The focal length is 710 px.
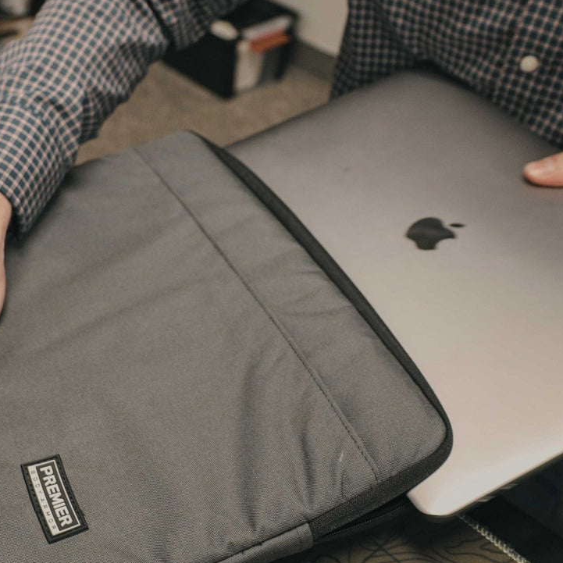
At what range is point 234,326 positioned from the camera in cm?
49

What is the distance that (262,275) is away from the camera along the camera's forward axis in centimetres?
53

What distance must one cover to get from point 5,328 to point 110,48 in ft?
1.08

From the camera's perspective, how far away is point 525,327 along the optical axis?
0.51 m

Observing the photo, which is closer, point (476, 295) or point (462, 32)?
point (476, 295)

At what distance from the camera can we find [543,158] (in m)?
0.64

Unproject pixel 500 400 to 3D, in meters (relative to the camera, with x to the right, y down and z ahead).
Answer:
(0.14, 0.08, 0.47)

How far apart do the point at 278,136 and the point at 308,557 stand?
1.24 feet

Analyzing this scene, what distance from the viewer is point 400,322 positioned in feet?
1.68

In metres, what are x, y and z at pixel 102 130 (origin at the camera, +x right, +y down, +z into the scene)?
(-0.44, -0.37, 1.75)

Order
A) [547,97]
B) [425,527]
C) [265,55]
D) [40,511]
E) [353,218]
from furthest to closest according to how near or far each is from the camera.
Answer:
[265,55], [547,97], [353,218], [425,527], [40,511]

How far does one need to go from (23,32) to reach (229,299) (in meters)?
1.73

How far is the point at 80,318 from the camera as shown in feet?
1.63

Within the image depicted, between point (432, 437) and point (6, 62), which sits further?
point (6, 62)

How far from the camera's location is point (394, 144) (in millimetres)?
653

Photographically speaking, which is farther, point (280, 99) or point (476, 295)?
point (280, 99)

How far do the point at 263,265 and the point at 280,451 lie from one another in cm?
15

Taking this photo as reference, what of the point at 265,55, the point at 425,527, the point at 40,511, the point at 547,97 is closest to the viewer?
the point at 40,511

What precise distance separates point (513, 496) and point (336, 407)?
29 centimetres

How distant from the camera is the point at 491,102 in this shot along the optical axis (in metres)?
0.74

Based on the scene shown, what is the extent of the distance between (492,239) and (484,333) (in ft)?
0.33

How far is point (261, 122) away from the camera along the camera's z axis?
187 centimetres

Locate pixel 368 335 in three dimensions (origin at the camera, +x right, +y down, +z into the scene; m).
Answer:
(0.06, 0.04, 0.48)
